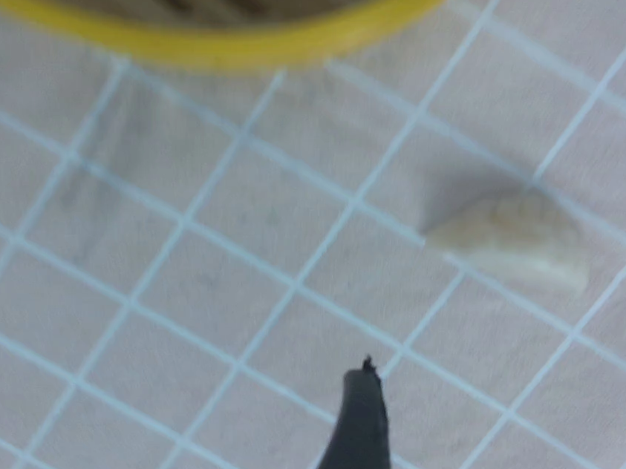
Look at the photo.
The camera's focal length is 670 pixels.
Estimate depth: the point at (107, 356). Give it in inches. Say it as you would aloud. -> Ten inches.
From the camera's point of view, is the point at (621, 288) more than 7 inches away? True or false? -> True.
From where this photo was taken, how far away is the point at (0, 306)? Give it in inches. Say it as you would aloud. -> Nine inches.
